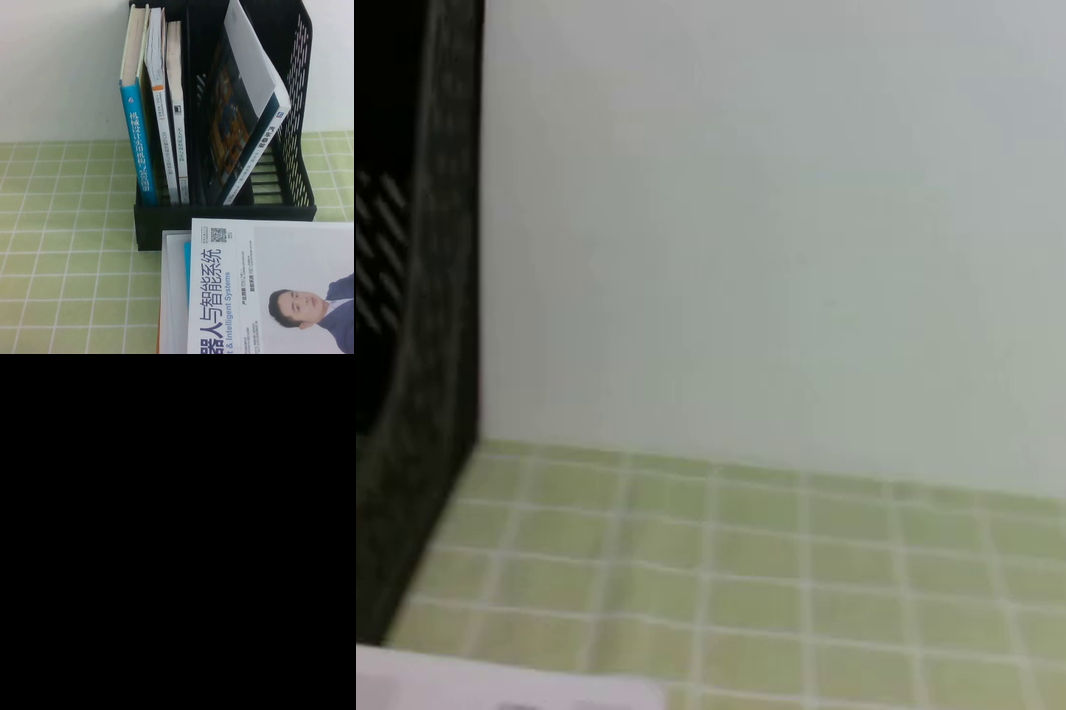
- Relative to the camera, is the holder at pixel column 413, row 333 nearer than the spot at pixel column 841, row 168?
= yes
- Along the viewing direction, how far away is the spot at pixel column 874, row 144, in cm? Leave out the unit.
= 56.4
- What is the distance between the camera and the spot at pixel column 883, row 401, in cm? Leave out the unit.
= 63.0
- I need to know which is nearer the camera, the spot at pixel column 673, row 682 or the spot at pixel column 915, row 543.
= spot at pixel column 673, row 682
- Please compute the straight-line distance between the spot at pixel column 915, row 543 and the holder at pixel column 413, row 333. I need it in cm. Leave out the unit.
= 27.0
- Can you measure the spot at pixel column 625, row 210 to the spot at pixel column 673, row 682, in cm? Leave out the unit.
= 22.9
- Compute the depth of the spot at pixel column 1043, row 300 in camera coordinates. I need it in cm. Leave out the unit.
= 59.8
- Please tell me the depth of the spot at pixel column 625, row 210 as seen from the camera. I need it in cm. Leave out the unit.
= 58.6
